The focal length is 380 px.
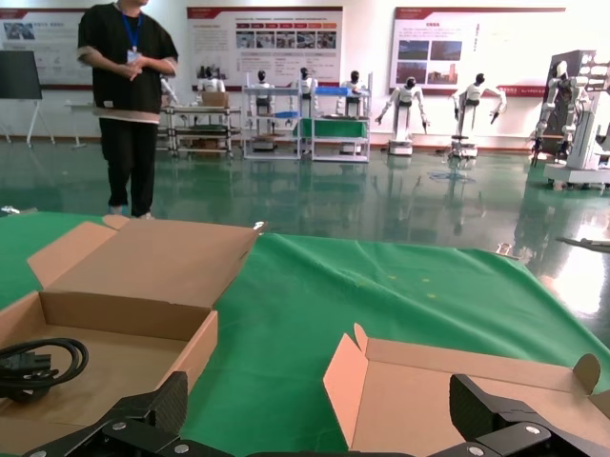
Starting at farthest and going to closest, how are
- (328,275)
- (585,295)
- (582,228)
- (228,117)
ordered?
1. (228,117)
2. (582,228)
3. (585,295)
4. (328,275)

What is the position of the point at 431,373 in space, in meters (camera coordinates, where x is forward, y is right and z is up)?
(0.439, 0.147, -0.169)

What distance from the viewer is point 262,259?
739mm

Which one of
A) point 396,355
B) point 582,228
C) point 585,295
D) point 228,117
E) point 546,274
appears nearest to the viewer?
point 396,355

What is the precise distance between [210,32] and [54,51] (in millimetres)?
2622

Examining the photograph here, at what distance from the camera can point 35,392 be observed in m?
0.372

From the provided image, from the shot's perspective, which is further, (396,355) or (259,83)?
(259,83)

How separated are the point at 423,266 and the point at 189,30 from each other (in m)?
6.143

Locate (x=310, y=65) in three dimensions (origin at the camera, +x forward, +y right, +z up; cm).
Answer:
(560.0, 4.8, 249.5)

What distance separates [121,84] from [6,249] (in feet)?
6.503

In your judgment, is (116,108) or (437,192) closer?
(116,108)

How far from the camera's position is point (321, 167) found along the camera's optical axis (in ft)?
16.881

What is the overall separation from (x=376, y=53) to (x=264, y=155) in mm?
2231

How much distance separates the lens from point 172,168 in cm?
490.5

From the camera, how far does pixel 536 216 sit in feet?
11.599

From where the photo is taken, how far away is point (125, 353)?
44.8 centimetres

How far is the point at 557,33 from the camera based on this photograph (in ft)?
16.900

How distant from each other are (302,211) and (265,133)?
2.594 m

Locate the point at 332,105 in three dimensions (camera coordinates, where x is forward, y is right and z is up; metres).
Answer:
(5.465, 0.367, 1.842)

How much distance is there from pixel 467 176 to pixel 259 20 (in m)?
3.730

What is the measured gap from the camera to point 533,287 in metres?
0.636

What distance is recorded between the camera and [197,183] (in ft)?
13.943

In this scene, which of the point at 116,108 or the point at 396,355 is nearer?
the point at 396,355
